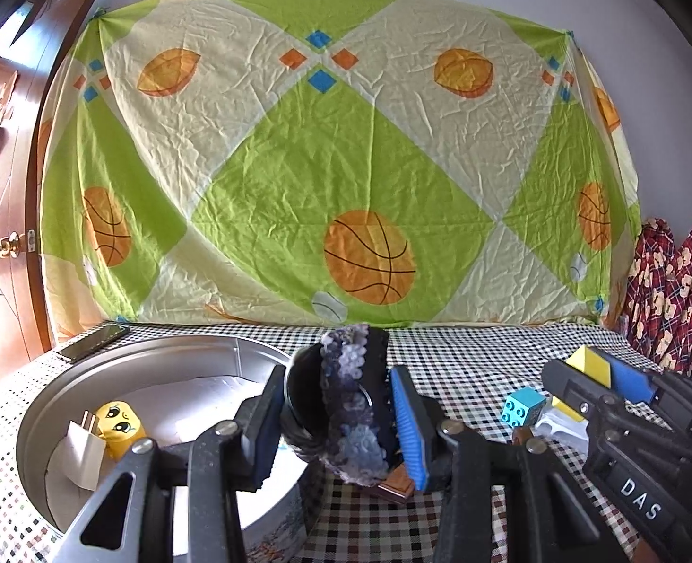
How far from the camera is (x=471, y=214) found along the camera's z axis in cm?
46.5

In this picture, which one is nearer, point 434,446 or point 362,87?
point 434,446

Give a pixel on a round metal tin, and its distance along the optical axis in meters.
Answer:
(159, 355), 0.275 meters

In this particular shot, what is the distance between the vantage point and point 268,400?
0.089 m

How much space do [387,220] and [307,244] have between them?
0.135 m

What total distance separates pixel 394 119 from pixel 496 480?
0.491 metres

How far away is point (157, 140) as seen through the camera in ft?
1.283

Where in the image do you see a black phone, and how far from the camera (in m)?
(95, 343), 0.356 m

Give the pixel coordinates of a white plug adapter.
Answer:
[81,449]

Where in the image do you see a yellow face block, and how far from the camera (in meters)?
[118, 423], 0.161 meters

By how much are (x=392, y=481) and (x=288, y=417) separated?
13.0 cm

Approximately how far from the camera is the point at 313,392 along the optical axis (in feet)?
0.344

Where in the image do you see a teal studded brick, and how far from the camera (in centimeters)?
(523,404), 22.9 centimeters

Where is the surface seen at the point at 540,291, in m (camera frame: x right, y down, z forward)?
(0.403, 0.014, 0.502)

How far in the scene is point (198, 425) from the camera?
0.731 feet

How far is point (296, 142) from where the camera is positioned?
0.420 metres

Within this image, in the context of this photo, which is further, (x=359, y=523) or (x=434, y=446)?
(x=359, y=523)

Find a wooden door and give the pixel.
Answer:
(3, 213)

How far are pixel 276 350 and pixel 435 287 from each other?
32.6 cm

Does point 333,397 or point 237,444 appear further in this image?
point 333,397

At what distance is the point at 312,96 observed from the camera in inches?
15.97

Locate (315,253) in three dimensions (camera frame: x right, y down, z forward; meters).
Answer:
(-0.050, -0.045, 0.462)

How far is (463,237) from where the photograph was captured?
18.63 inches
